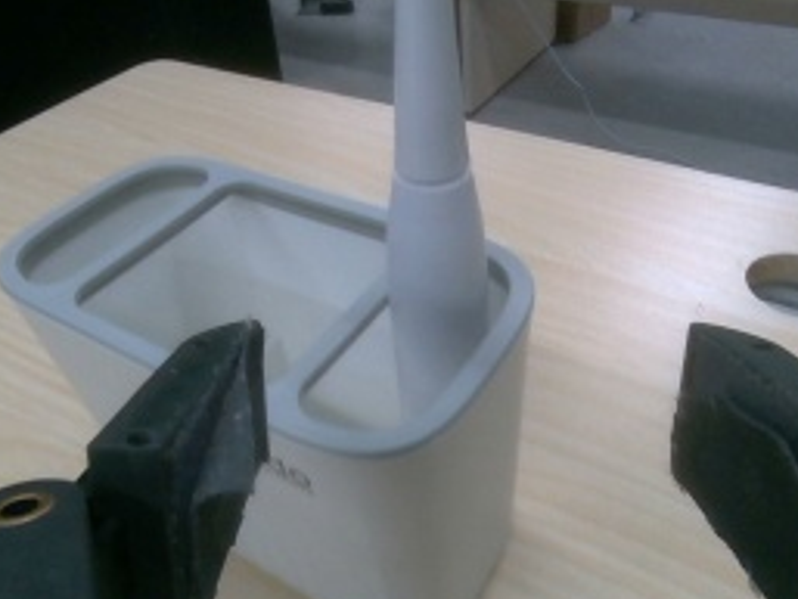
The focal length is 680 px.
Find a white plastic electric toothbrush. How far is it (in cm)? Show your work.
Location: (436, 218)
Edges: (395, 181), (473, 181)
Apparent size = 473 - 395 = 78 px
Actual size ≈ 1.6 cm
Distance = focal length * actual size / apparent size = 680 * 1.6 / 78 = 13.9 cm
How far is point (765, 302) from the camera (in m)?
0.337
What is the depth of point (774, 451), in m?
0.075
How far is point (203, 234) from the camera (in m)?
0.219
